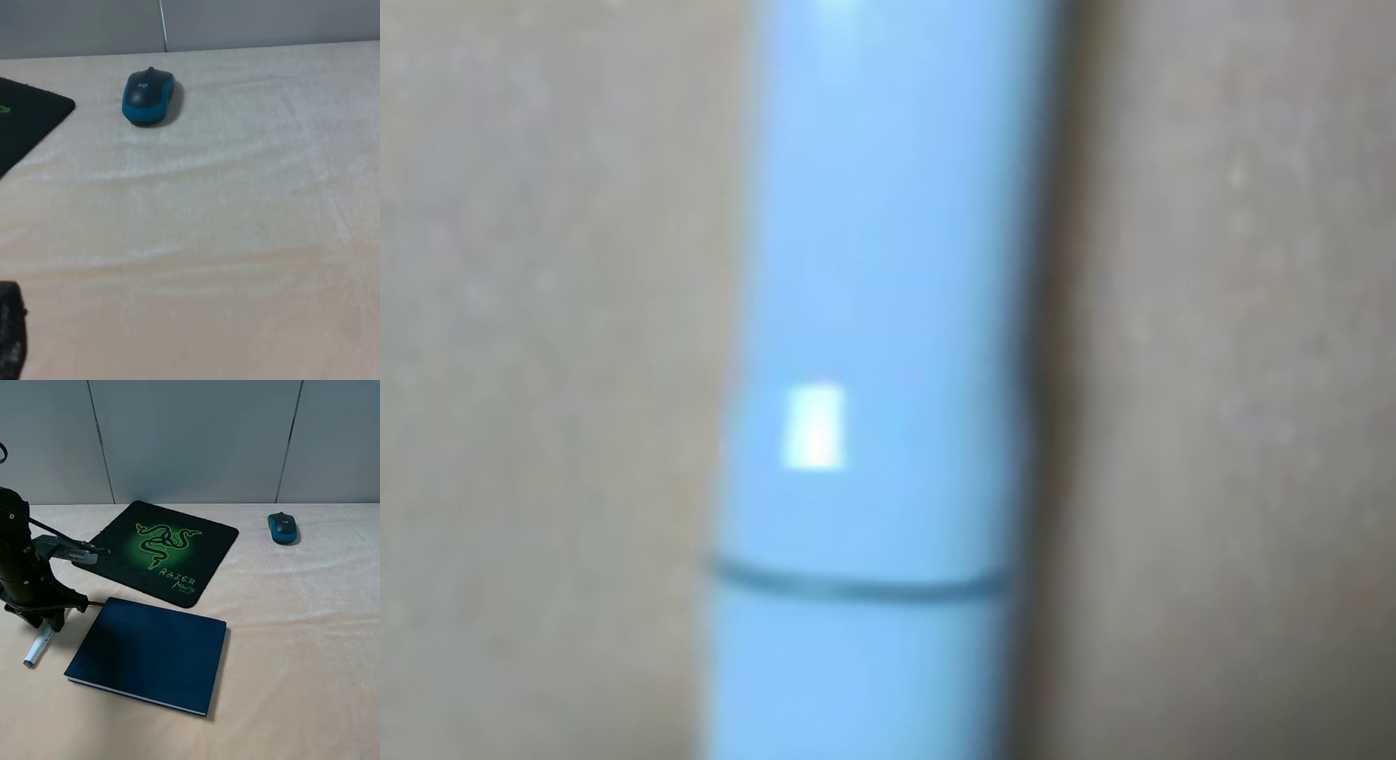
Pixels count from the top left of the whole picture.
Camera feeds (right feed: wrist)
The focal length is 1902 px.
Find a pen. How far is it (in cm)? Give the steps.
Location: (870, 617)
Edge pixels: (704, 600), (1012, 627)
Apparent size = √((1012 − 704)² + (627 − 600)²) = 309 px
Actual size ≈ 1.7 cm
Depth = focal length × actual size / apparent size = 1902 × 1.7 / 309 = 10.5 cm
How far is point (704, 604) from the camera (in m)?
0.12
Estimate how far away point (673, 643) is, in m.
0.12
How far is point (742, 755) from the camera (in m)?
0.11
